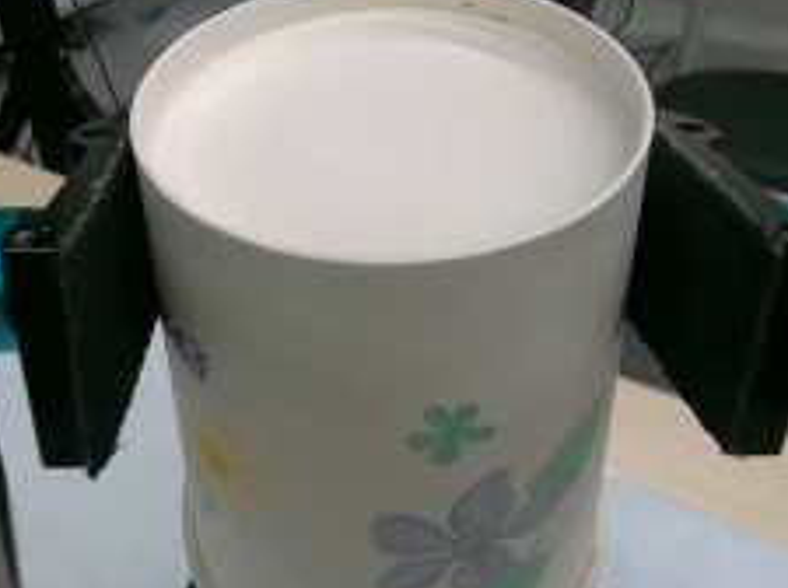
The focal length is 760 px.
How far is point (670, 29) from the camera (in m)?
2.169
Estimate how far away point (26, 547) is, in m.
0.310
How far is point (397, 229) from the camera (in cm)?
7.7
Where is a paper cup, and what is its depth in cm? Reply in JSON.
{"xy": [390, 124], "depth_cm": 9.1}
